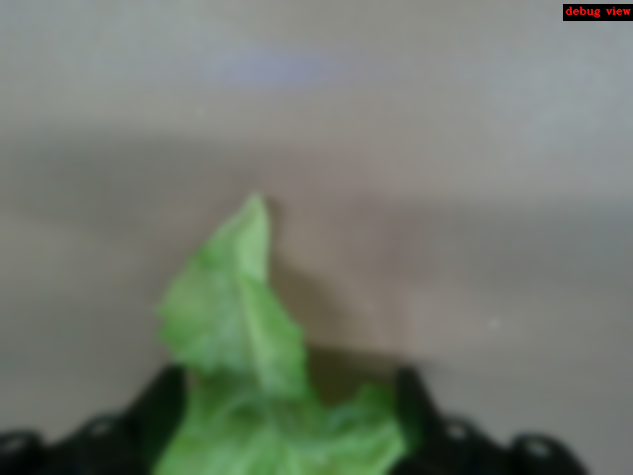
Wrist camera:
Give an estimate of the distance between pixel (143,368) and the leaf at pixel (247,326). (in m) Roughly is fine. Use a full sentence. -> From pixel (143,368) to the leaf at pixel (247,326) it is 0.06 meters.
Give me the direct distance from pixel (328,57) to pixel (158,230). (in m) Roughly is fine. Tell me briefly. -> Straight-line distance, pixel (328,57) to pixel (158,230): 0.09 meters.
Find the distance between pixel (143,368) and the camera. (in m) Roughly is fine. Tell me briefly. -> The camera is separated from pixel (143,368) by 0.16 meters.
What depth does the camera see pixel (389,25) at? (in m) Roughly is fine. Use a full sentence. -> The distance from the camera to pixel (389,25) comes out to 0.12 meters.
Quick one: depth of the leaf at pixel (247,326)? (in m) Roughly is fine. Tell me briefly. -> The depth of the leaf at pixel (247,326) is 0.14 meters.
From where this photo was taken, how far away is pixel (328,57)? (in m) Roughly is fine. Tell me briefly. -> Pixel (328,57) has a depth from the camera of 0.12 meters.
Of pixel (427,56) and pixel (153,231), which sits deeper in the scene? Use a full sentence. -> Seen from the camera, of pixel (427,56) and pixel (153,231) the further one is pixel (153,231).
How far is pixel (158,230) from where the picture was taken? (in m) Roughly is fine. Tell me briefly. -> Pixel (158,230) lies at roughly 0.14 meters from the camera.
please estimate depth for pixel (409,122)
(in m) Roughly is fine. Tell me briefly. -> Pixel (409,122) has a depth from the camera of 0.12 meters.
